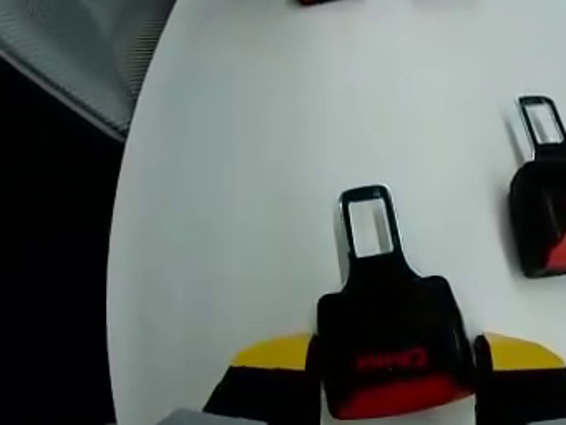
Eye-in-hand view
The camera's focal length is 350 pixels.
> Range to the surface at (522, 113), in inches? Round it.
6 in
> Tell me how far it is between the surface at (263, 291) and the surface at (138, 293). Measure in inches. Round it.
3 in
> Depth reading at the surface at (138, 293), in inches? Round it.
7 in
